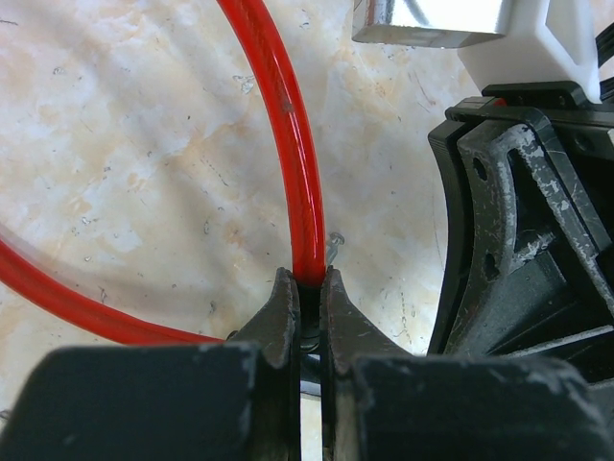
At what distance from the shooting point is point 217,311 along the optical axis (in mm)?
202

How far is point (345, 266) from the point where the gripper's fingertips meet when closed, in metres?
0.08

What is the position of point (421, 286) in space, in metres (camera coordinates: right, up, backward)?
(0.071, -0.036, -0.242)

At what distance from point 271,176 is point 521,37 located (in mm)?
144

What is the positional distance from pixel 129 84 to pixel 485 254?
193 millimetres

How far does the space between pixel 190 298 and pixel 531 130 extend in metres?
0.17

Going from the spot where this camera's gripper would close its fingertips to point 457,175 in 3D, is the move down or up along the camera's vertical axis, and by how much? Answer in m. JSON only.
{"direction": "up", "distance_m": 0.039}

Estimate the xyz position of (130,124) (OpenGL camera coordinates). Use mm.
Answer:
(-96, 57, -197)

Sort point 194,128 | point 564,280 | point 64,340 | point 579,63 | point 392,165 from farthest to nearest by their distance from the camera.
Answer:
point 392,165 > point 194,128 > point 64,340 > point 564,280 > point 579,63

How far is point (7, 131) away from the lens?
180 mm

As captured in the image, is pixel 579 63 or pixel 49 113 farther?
pixel 49 113

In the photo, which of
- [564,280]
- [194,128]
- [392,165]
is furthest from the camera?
[392,165]

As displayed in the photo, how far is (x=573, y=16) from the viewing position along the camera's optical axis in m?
0.10

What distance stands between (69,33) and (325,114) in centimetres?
14.4

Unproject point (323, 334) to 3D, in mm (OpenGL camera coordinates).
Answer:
(3, -25, -89)

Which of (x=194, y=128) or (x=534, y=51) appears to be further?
(x=194, y=128)

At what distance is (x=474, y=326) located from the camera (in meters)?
0.13

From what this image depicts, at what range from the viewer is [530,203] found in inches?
4.38

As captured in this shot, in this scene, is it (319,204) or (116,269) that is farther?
(116,269)

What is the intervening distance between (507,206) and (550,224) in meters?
0.02

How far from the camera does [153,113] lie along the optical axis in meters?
0.20

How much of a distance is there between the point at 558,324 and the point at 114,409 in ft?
0.48

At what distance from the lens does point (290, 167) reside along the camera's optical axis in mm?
129

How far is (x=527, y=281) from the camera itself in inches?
5.06

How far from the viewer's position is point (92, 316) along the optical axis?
172 millimetres

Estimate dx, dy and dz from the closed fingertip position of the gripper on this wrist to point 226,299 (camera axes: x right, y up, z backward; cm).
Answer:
(-4.7, -1.8, -5.5)

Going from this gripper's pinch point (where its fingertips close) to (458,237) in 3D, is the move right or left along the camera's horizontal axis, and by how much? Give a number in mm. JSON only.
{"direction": "right", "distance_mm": 55}
